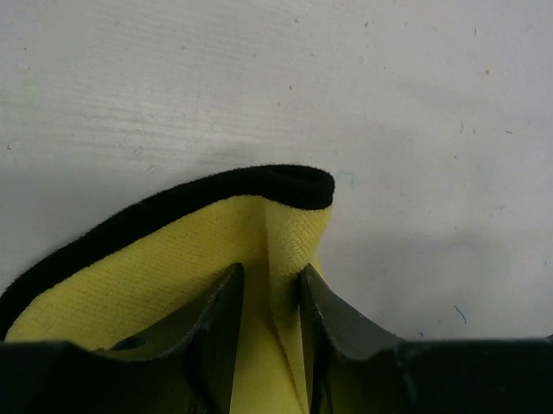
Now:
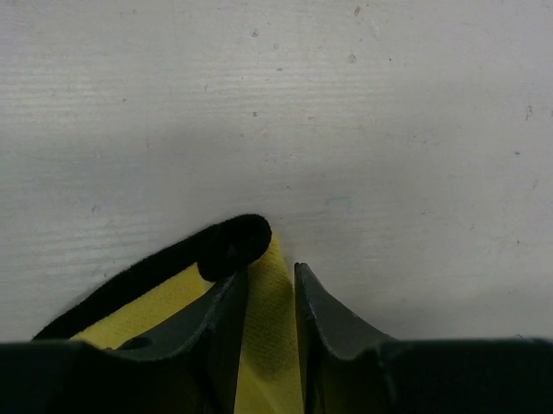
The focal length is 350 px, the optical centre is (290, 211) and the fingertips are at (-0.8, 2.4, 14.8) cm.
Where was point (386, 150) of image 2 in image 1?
[379, 139]
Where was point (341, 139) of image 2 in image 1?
[350, 123]
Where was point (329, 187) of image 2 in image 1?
[339, 162]
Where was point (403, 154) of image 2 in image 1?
[389, 144]
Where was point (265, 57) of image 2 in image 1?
[302, 42]
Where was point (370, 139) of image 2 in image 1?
[369, 127]
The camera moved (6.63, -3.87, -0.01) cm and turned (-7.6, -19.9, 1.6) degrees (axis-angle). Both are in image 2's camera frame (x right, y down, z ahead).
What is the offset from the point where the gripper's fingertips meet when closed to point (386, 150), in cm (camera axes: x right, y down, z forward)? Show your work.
Match in image 1: (379, 139)
Lens distortion: small
With the camera's turn undone = (379, 139) rotated by (7.6, 19.9, -1.6) degrees = (532, 66)
Parallax in x = 532 - 386 = 146 px
Pixels from centre = 532 - 290 = 242 px
Depth = (focal length · move right - pixels from centre · move ahead) / parallax = (350 · 6.63 - 242 · (-0.01)) / 146 = (2320.5 - (-2.42)) / 146 = 2322.92 / 146 = 15.9 cm
Right of the camera = (x - centre x) · depth / focal length = (386 - 290) · 15.9 / 350 = 4.4 cm
Down from the camera = (y - centre y) · depth / focal length = (150 - 211) · 15.9 / 350 = -2.8 cm
From the fingertips = (right, down, depth) - fingertips = (4.4, -2.8, 15.9) - (-0.8, 2.4, 14.8) = (5.2, -5.2, 1.1) cm
Between the fingers? no
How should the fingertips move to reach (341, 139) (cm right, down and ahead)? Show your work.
Match in image 1: (350, 123)
Lens distortion: small
With the camera's turn undone = (350, 123) rotated by (7.6, 19.9, -1.6) degrees = (492, 51)
Parallax in x = 492 - 341 = 151 px
Pixels from centre = 492 - 290 = 202 px
Depth = (focal length · move right - pixels from centre · move ahead) / parallax = (350 · 6.63 - 202 · (-0.01)) / 151 = (2320.5 - (-2.02)) / 151 = 2322.52 / 151 = 15.4 cm
Right of the camera = (x - centre x) · depth / focal length = (341 - 290) · 15.4 / 350 = 2.2 cm
Down from the camera = (y - centre y) · depth / focal length = (139 - 211) · 15.4 / 350 = -3.2 cm
From the fingertips = (right, down, depth) - fingertips = (2.2, -3.2, 15.4) - (-0.8, 2.4, 14.8) = (3.0, -5.6, 0.6) cm
Between the fingers? no
